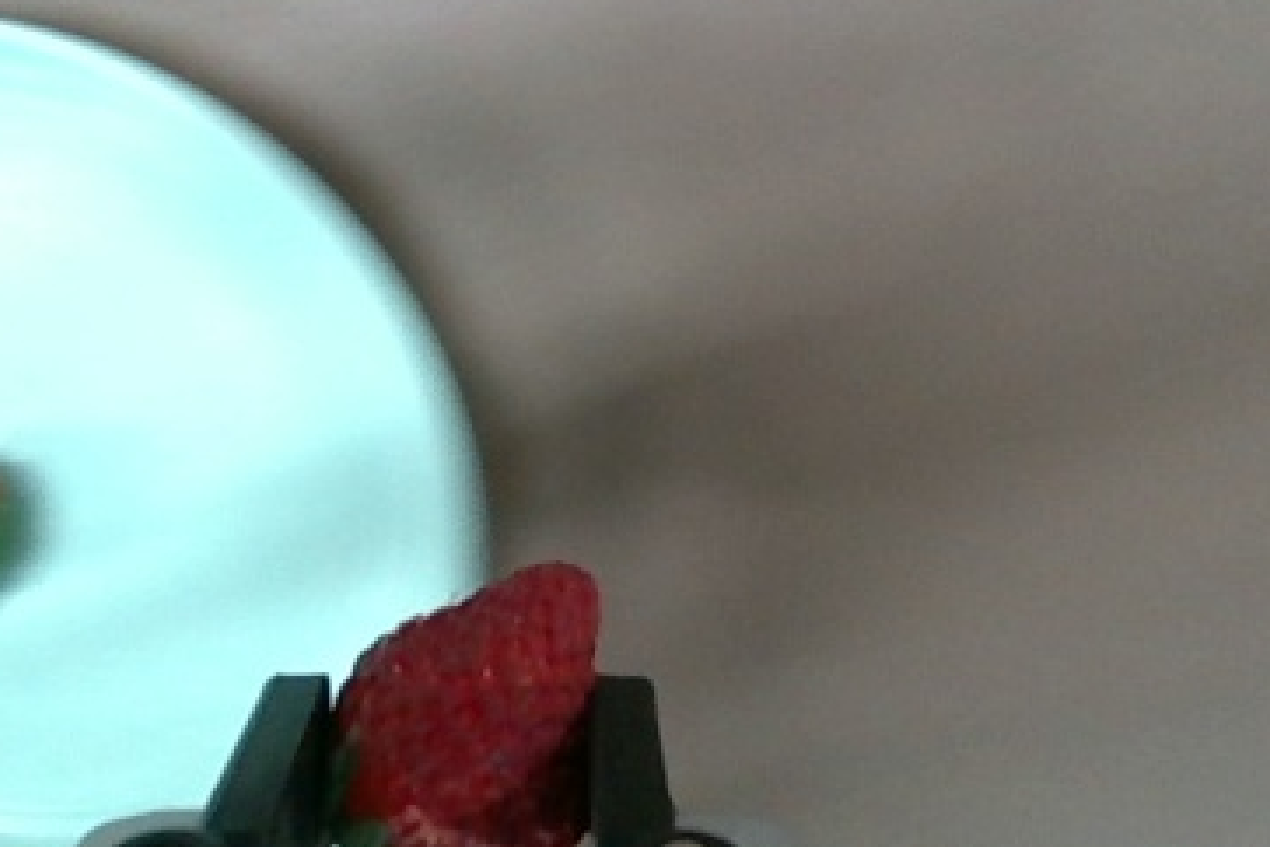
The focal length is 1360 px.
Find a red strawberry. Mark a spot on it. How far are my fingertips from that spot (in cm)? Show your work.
Where the fingertips would meet: pixel (454, 755), depth ≈ 16.4 cm
Red strawberry: pixel (463, 715), depth ≈ 14.2 cm
Ahead = object depth - fingertip depth = 14.2 - 16.4 = -2.2 cm
Right of the fingertips ≈ 0.2 cm
Down from the fingertips ≈ -1.3 cm
Total distance = √(ahead² + right² + down²) = √((-2.2)² + 0.2² + (-1.3)²) = 2.6 cm
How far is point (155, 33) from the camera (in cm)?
25.5
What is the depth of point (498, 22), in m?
0.251
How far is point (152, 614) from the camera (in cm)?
27.7
